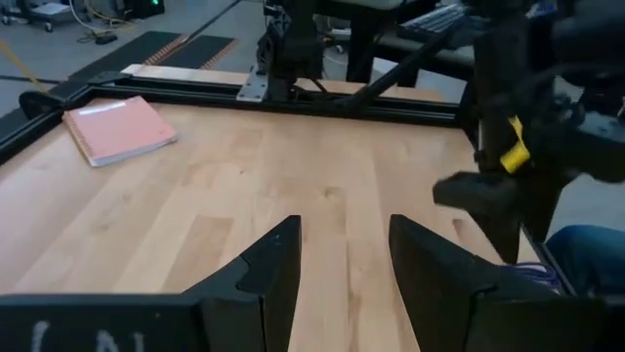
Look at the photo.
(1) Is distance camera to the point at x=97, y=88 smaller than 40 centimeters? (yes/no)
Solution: No.
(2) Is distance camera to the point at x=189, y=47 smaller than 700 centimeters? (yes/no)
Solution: Yes.
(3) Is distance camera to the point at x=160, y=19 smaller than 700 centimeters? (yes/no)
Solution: Yes.
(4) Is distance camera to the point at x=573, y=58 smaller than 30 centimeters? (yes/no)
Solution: Yes.
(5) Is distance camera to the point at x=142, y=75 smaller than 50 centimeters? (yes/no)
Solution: No.
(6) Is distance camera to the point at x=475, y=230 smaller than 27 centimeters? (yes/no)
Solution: No.
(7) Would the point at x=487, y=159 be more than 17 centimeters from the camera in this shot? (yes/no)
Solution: Yes.
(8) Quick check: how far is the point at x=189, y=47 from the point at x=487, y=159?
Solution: ~358.8 centimeters.
